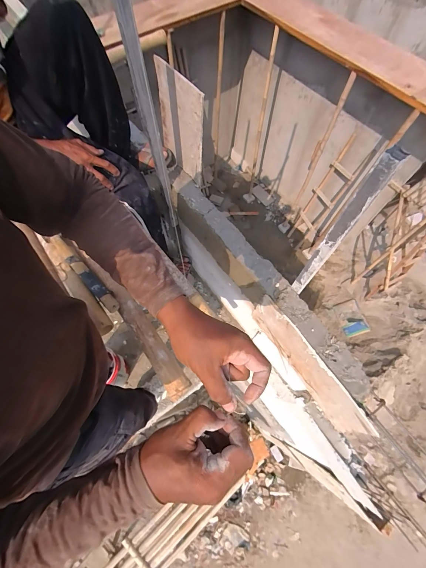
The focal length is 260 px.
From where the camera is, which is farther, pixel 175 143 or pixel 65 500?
pixel 175 143

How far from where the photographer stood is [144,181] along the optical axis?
822mm

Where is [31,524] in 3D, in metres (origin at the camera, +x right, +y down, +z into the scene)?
(-0.176, 0.233, 0.249)

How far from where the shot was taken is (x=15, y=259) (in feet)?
0.848

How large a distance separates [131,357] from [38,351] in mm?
1042

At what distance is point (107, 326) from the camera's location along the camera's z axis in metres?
0.639

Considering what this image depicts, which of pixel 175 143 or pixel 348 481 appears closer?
pixel 175 143

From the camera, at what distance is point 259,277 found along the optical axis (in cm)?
81.3

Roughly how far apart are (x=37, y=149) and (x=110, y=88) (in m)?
0.620

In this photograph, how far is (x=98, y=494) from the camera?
252 millimetres

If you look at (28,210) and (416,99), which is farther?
(416,99)

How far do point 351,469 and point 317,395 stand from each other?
0.524 metres

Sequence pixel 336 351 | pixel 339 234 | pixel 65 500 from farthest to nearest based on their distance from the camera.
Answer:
pixel 336 351 → pixel 339 234 → pixel 65 500

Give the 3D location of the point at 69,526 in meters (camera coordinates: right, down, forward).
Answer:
(-0.136, 0.230, 0.244)

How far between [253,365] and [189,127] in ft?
2.585

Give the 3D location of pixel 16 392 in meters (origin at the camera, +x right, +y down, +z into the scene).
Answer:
(-0.177, 0.098, 0.231)

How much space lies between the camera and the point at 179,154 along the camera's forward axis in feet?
3.147

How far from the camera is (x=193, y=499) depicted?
0.810ft

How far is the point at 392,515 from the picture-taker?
1085mm

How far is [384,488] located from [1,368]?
1492mm

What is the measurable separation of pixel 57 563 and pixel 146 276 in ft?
0.948

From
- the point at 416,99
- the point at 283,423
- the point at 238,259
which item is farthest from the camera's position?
the point at 416,99

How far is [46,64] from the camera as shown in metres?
0.641
